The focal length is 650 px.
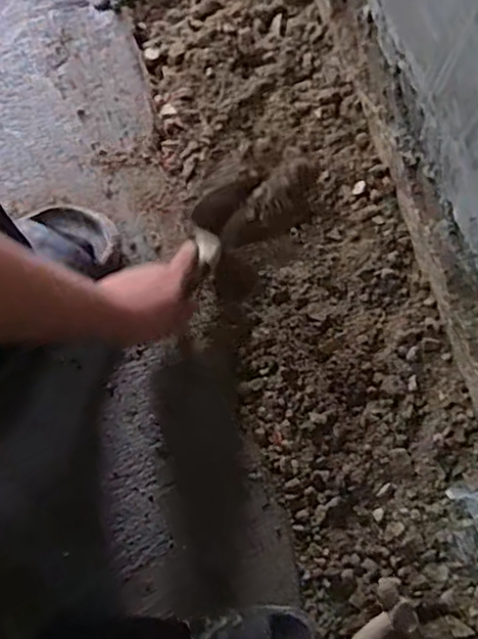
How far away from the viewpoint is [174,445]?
2.492 ft

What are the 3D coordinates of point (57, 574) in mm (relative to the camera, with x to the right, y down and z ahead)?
(-197, 279, 708)

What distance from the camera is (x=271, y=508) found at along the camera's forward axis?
28.93 inches

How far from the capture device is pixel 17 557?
70.8 centimetres

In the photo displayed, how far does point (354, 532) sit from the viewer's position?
0.73 m

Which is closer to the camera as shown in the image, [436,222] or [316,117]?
[436,222]

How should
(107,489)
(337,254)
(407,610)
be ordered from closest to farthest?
(407,610), (107,489), (337,254)

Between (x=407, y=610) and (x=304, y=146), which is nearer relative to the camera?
(x=407, y=610)

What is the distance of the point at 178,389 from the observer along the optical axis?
77.8 centimetres

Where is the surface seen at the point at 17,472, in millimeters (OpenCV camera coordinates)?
(-249, 176, 749)

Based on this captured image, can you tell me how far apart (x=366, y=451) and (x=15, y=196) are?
53.1cm

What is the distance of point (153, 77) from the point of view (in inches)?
34.78

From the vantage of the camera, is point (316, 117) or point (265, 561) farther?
point (316, 117)

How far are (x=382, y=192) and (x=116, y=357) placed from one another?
1.262 ft

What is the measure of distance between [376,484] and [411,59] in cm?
46.4

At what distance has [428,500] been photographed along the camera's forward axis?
28.72 inches

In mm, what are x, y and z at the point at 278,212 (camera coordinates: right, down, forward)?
(51, -130, 811)

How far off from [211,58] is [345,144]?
8.20 inches

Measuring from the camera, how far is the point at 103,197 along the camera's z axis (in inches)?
32.98

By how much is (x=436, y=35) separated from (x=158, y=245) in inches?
15.53

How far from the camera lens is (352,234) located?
0.82 meters

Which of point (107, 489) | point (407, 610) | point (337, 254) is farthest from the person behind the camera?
point (337, 254)

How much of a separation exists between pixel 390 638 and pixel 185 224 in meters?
0.55
